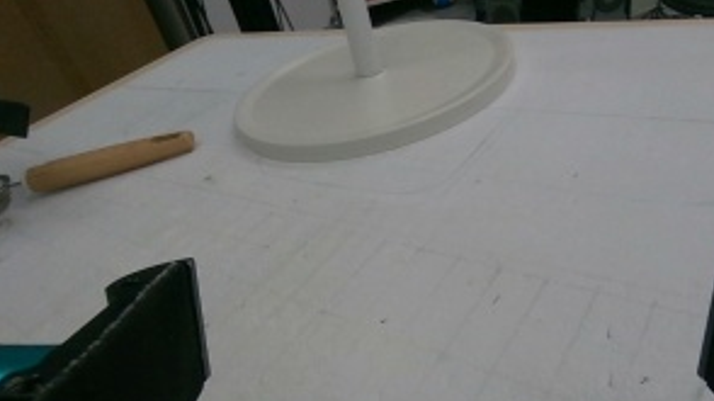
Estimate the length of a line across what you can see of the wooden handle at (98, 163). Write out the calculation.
Physical size ≈ 12.1 cm
Edges: (28, 182), (192, 139)
Size in pixels = √((192 - 28)² + (182 - 139)²) = 170 px
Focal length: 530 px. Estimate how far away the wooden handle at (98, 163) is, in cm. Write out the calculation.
Distance from the camera = focal length × physical size / size in pixels = 530 × 12.1 / 170 = 37.7 cm
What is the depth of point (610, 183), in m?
0.240
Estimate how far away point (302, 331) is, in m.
0.213
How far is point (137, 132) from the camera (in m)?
0.446
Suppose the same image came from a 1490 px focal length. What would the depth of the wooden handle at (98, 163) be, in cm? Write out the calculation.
Distance from the camera = focal length × physical size / size in pixels = 1490 × 12.1 / 170 = 106.1 cm
